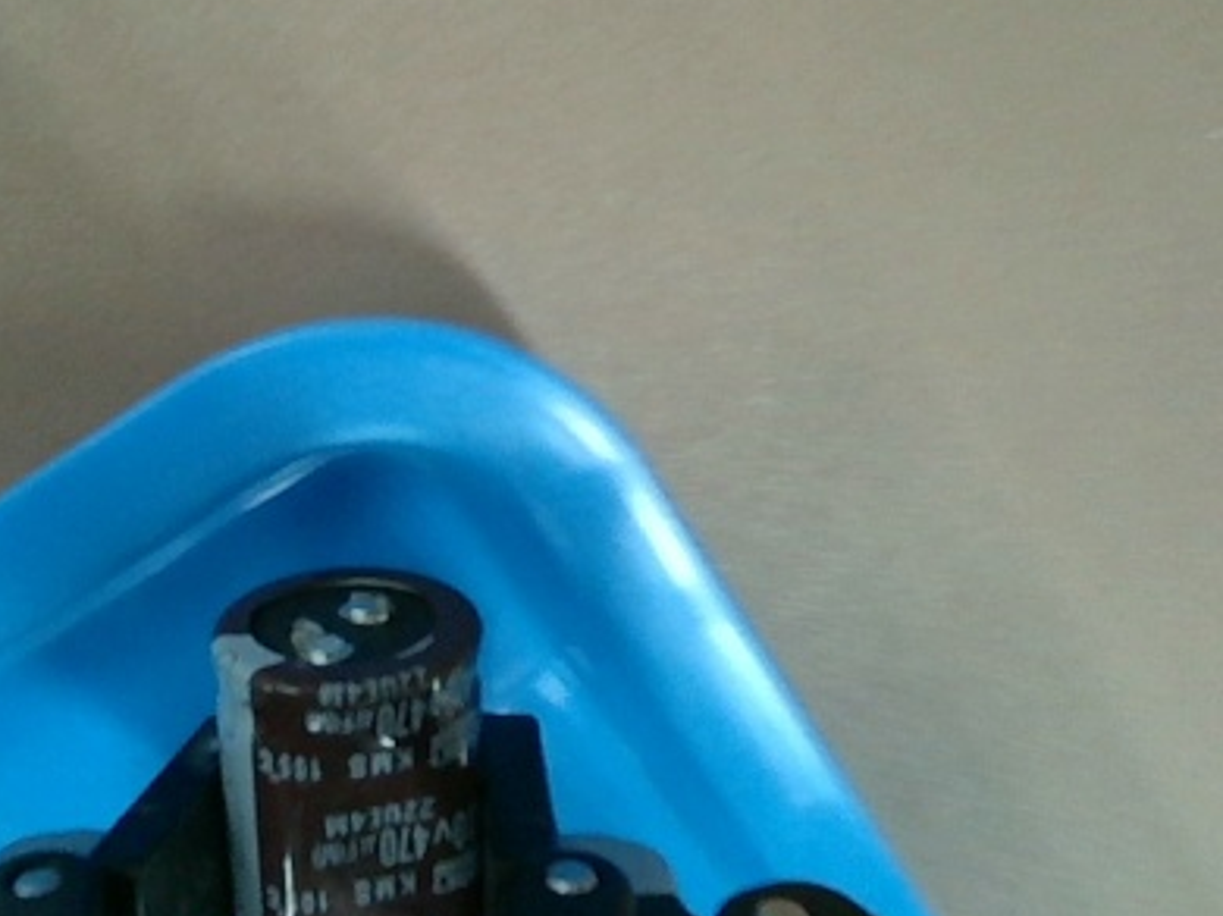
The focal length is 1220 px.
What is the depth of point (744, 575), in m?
0.175
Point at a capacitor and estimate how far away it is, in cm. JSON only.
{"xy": [355, 829], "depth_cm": 12.6}
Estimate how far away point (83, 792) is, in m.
0.171
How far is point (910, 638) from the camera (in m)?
0.180
